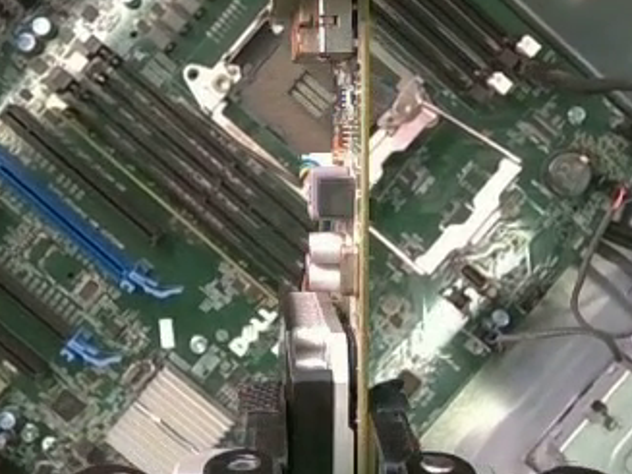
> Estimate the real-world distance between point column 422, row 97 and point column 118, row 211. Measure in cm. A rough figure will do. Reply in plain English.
Looks like 15 cm.
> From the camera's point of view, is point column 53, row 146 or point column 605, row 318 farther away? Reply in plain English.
Point column 605, row 318 lies farther out.
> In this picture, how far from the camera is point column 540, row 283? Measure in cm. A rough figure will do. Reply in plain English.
Around 36 cm.
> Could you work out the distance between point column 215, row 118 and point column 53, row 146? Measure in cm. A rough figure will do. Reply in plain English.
I'd say 7 cm.
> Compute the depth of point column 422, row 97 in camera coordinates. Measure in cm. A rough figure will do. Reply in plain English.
Roughly 34 cm.
